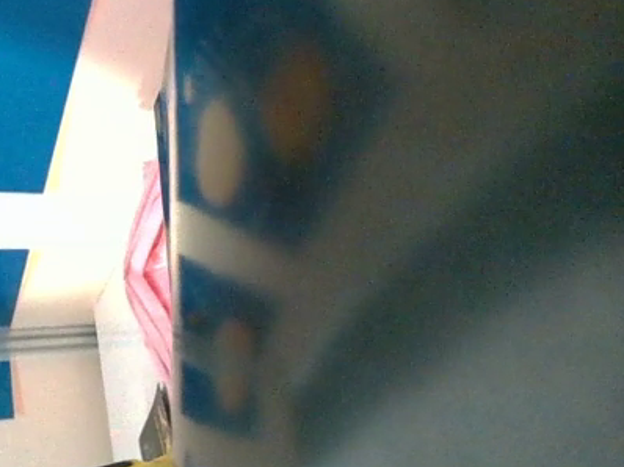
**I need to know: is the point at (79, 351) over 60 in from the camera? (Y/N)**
N

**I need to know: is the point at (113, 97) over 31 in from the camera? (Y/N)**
N

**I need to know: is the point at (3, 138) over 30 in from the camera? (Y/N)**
N

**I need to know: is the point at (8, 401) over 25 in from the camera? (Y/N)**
Y

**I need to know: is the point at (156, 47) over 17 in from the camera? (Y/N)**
Y

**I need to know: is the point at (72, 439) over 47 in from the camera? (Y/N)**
N

